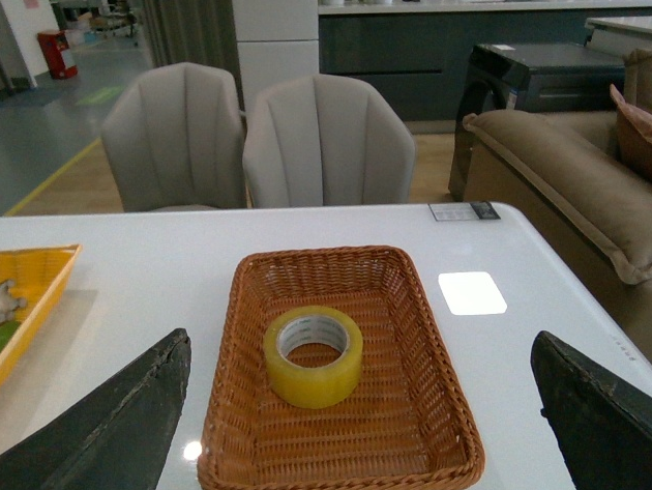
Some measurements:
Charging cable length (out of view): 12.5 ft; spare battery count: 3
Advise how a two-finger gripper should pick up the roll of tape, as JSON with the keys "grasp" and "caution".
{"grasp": "close the fingers on opposite outer sides of the roll, or pinch its wall with one finger in the hole", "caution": "avoid hitting the sides of the container around it"}
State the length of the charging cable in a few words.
12.5 ft
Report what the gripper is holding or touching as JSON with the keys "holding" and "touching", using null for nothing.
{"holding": null, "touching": null}
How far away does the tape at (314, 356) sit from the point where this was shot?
About 0.511 m.
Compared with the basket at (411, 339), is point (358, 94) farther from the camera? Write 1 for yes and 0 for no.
1
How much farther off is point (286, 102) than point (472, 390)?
About 0.554 m further away.
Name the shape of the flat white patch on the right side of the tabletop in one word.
square
